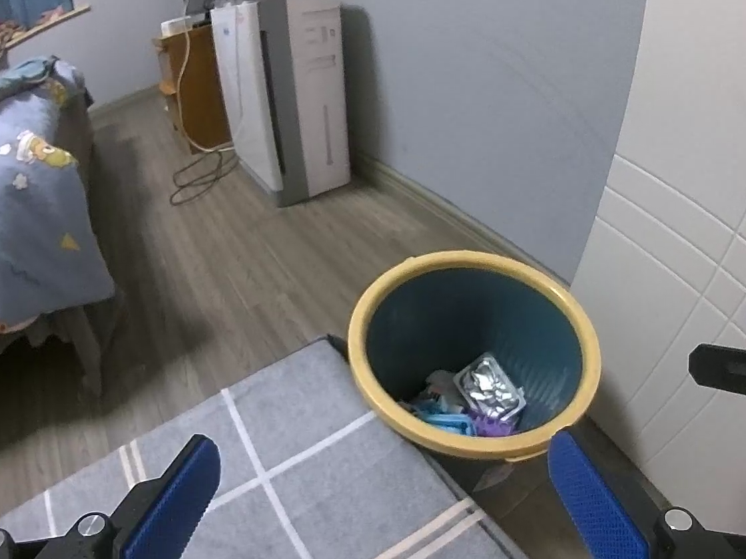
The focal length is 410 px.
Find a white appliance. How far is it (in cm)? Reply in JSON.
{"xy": [276, 33], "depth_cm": 73.3}
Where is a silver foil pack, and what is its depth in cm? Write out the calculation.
Position in the image: (487, 388)
Edges: (468, 365), (512, 417)
Span in pixels = √((512 − 468)² + (417 − 365)²) = 68 px
Physical span ≈ 9.8 cm
Depth = focal length × physical span / span in pixels = 410 × 9.8 / 68 = 59.1 cm
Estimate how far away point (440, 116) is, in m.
0.799
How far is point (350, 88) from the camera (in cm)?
100.8
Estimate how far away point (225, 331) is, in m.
0.763
